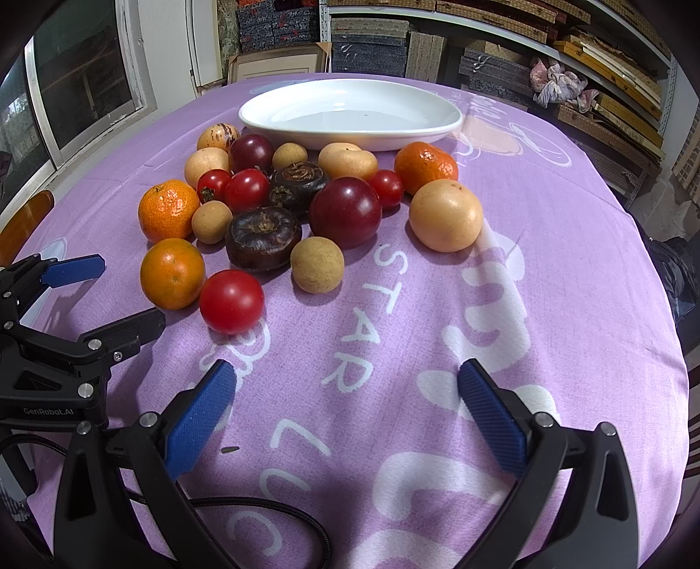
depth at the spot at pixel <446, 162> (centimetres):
16.3
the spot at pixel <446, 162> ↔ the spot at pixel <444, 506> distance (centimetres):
19.9
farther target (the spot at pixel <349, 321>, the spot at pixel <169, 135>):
spot at pixel <169, 135>
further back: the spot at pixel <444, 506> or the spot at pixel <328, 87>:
spot at pixel <328, 87>
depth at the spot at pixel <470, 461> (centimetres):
8.8
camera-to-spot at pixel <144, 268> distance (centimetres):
11.0
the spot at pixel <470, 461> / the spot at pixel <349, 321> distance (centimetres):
8.8
